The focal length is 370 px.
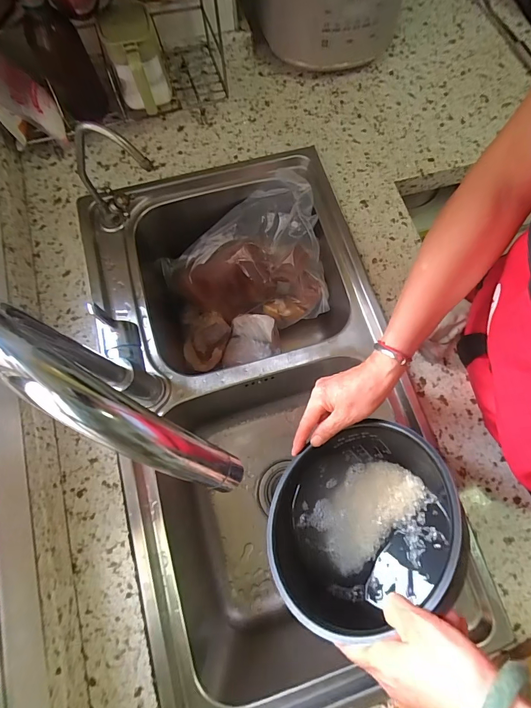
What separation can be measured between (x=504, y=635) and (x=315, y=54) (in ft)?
2.88

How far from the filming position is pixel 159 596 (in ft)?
1.49

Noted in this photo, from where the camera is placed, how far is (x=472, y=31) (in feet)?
2.27

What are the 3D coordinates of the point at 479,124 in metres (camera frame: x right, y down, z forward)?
(0.391, -0.419, 0.633)

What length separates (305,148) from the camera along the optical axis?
0.61 metres

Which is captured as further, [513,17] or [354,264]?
[513,17]

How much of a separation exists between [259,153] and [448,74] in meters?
0.41

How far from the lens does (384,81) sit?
2.172ft

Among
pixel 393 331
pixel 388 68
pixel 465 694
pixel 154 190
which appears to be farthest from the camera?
pixel 388 68

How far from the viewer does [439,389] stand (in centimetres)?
50.4

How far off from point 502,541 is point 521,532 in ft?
0.09

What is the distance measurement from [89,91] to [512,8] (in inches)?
33.78

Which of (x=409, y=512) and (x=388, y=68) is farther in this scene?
(x=388, y=68)

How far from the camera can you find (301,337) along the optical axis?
0.75 meters

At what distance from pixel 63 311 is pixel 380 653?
0.54 meters

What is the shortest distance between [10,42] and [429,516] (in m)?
0.83

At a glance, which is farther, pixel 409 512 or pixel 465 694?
pixel 409 512

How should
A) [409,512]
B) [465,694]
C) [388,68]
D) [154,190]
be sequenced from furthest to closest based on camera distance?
[388,68] → [154,190] → [409,512] → [465,694]

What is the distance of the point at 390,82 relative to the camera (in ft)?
2.17

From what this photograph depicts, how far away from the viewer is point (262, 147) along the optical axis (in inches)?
24.48

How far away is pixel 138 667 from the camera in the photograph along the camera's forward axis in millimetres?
429

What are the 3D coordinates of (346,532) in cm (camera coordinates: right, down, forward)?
(9.7, 21.1, 43.8)

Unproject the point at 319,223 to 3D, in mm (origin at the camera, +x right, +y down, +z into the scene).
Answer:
(90, -216, 595)
